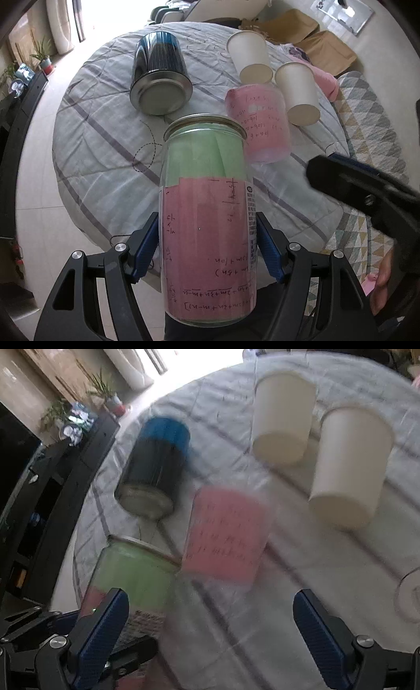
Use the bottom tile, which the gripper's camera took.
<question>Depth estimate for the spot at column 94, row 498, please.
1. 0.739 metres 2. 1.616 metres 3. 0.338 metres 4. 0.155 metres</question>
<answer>3</answer>
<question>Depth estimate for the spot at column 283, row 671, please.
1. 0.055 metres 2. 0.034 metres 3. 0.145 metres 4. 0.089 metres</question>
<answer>3</answer>
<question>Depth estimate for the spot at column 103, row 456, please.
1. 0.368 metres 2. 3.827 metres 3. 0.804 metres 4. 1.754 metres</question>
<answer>4</answer>
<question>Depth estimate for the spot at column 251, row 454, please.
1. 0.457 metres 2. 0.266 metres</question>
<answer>2</answer>
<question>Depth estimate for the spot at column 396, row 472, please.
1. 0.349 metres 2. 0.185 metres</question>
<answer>2</answer>
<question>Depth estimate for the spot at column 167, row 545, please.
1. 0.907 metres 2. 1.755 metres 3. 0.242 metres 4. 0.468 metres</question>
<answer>3</answer>
